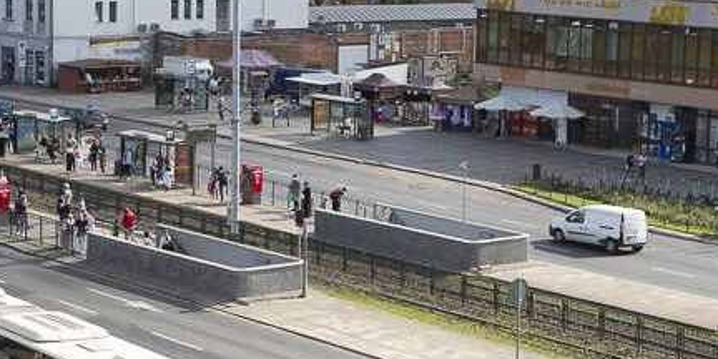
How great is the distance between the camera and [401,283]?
160 ft

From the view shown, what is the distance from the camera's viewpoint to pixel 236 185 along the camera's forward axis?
175 ft

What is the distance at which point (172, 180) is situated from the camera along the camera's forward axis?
218ft

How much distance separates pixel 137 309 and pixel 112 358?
14.3 metres

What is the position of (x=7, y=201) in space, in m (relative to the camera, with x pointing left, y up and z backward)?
(11.42, -0.73, -56.93)

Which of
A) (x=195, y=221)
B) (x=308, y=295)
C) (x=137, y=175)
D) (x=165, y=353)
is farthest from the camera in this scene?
(x=137, y=175)

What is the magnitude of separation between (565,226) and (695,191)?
14099 millimetres

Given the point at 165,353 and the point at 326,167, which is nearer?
the point at 165,353

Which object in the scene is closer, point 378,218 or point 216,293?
point 216,293

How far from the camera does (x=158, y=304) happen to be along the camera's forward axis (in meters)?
45.9

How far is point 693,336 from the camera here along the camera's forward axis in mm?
41074

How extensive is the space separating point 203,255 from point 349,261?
4.28m

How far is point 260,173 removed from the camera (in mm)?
63897

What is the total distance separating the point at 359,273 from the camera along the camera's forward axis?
165 ft

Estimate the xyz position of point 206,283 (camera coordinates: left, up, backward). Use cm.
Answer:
(408, -279, -4695)

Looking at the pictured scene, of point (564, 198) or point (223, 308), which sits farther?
point (564, 198)

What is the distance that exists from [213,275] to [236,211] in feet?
20.7

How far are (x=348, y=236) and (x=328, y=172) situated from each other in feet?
59.2

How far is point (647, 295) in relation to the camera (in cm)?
4841

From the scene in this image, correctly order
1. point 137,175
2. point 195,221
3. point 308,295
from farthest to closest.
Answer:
point 137,175 > point 195,221 > point 308,295

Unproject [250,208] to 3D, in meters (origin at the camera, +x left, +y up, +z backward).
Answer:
(3.88, -1.04, -62.33)

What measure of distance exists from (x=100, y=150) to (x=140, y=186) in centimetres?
483

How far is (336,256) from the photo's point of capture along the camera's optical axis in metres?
51.8
